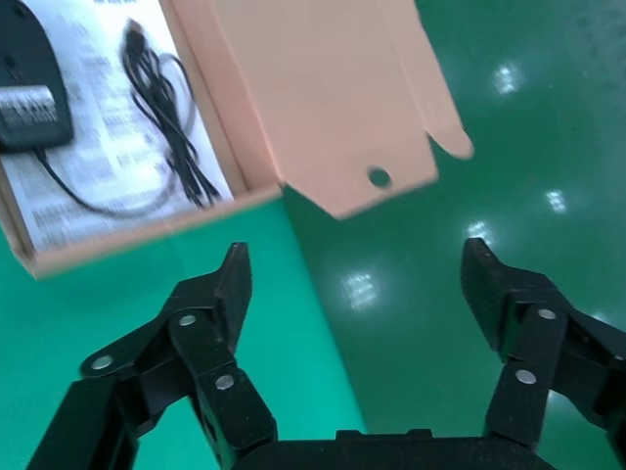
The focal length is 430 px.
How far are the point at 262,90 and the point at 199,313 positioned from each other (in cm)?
27.2

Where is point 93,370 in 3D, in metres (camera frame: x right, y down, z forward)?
(-0.048, 0.030, 0.095)

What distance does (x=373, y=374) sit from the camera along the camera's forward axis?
41.2 cm

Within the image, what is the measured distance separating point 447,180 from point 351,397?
0.279 meters

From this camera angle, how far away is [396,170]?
408 mm

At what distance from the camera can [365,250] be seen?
437 millimetres

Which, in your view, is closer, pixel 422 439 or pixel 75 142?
pixel 422 439

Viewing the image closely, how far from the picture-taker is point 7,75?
276mm

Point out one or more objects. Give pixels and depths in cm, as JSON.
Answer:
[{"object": "box", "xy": [148, 229], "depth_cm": 30.6}, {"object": "mouse", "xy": [1, 74], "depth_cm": 27.4}]

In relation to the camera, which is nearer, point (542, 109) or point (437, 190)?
point (437, 190)

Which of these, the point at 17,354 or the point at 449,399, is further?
the point at 449,399

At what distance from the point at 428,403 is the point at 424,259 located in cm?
15.4

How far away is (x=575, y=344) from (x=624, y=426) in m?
0.020

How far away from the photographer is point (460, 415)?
1.512 ft

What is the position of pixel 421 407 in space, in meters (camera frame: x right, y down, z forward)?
(0.112, 0.179, 0.434)

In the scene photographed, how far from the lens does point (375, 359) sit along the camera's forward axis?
416 mm

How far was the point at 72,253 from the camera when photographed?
0.281 meters

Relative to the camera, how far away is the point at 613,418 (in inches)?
3.71
